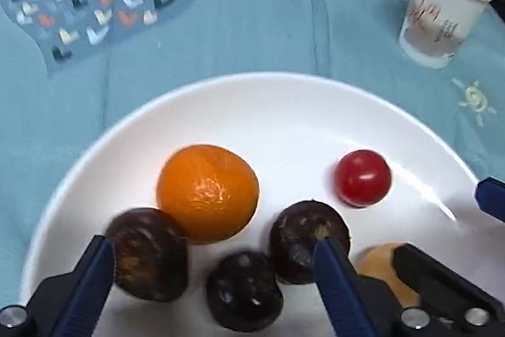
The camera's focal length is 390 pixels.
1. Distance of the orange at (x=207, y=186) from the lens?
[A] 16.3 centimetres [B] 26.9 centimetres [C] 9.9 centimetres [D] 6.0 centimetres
A
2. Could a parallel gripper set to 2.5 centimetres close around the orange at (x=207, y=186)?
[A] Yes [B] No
B
